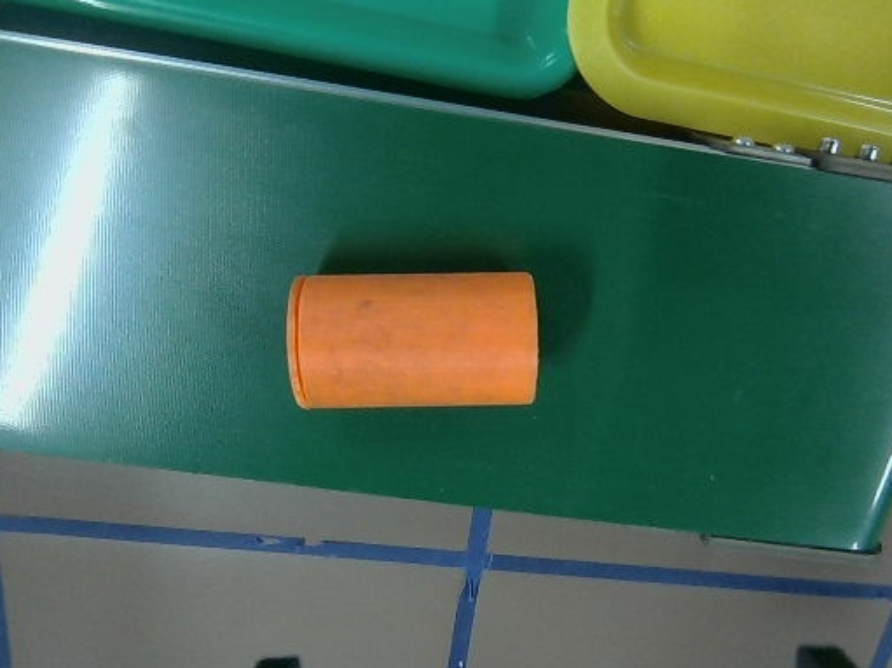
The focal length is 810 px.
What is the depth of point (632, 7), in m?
0.321
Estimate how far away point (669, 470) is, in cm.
32.2
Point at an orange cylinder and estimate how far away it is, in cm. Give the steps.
Position in the image: (372, 340)
Endpoints: (288, 342), (536, 338)
Size in the image = √((536 - 288)² + (342 - 338)²) = 248 px
Actual size ≈ 8.0 cm
Depth = focal length · actual size / size in the image = 810 · 8.0 / 248 = 26.1 cm
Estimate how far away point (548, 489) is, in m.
0.323
